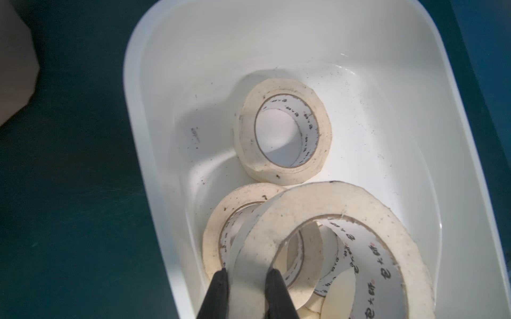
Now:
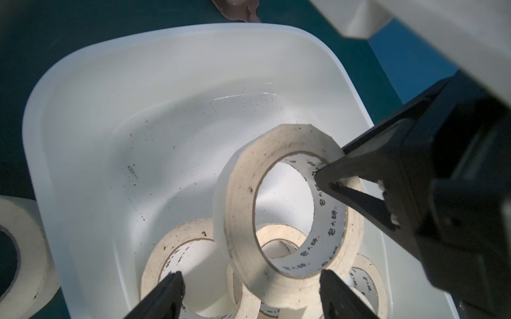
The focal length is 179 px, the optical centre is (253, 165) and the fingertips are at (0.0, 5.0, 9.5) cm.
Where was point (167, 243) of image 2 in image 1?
[227, 204]
